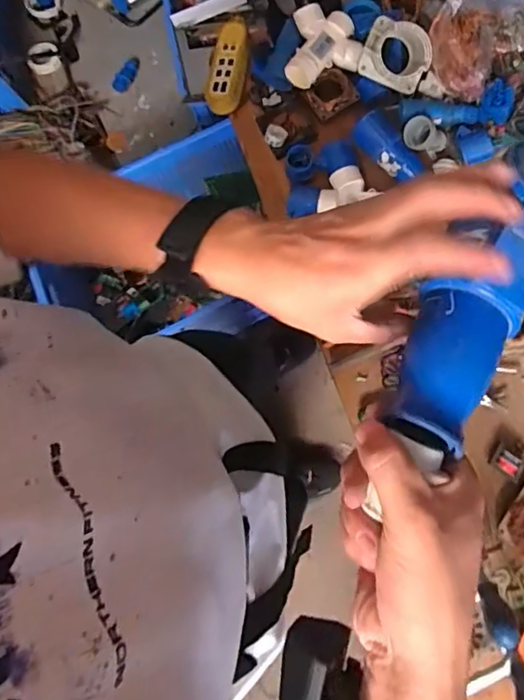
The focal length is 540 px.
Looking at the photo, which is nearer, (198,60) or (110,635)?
(110,635)

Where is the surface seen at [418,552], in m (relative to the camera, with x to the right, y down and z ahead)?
(0.074, 0.085, 0.263)

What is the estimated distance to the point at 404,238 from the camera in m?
0.268

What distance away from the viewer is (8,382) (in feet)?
1.185

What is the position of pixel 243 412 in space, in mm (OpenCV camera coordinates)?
(-11, 55, 642)

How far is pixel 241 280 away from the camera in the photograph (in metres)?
0.334

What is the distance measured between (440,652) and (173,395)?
0.311 metres

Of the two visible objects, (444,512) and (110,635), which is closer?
(444,512)

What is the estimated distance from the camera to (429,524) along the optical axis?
265mm

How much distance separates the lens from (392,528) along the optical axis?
270 mm

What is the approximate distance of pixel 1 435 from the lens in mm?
321

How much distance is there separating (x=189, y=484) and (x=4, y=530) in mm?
168

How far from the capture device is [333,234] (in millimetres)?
303

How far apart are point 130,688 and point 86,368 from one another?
0.644ft

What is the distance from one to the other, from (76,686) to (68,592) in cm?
3.8

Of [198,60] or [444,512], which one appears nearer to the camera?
[444,512]

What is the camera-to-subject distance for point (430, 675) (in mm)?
266

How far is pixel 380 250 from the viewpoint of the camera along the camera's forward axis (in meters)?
0.278

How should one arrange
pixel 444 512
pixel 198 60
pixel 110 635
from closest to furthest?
pixel 444 512, pixel 110 635, pixel 198 60

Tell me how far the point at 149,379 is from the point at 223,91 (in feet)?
2.007

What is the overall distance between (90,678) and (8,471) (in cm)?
10.1

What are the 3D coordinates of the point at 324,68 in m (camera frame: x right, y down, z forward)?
(0.104, -0.473, 0.821)

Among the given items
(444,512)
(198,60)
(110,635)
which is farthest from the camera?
(198,60)
